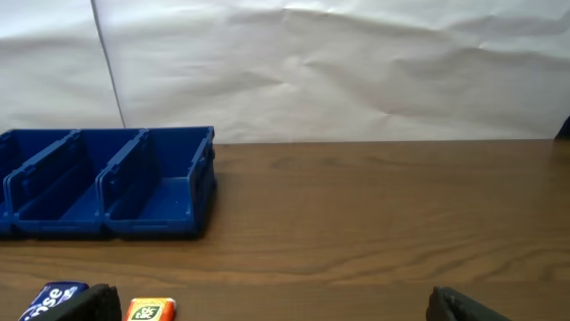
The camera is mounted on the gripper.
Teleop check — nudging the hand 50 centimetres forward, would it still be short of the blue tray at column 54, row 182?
no
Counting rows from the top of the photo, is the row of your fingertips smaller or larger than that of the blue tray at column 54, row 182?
The row number is larger for the fingertips.
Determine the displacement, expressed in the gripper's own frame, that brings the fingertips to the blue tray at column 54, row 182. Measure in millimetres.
Go 282 millimetres left, 116 millimetres down and 284 millimetres forward.
